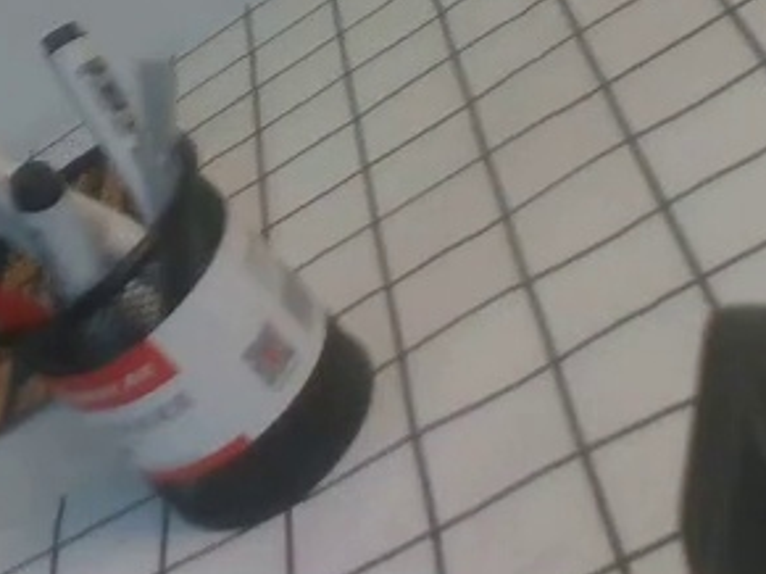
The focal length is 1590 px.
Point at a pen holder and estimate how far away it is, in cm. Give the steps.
Pixel: (198, 354)
Edge pixels: (125, 452), (294, 275)
Apparent size = √((294 − 125)² + (452 − 275)²) = 245 px
Actual size ≈ 7.4 cm
Depth = focal length × actual size ÷ apparent size = 1590 × 7.4 ÷ 245 = 48.0 cm
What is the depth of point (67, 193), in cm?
42.9
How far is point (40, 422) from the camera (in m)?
0.555
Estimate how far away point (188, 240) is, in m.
0.459
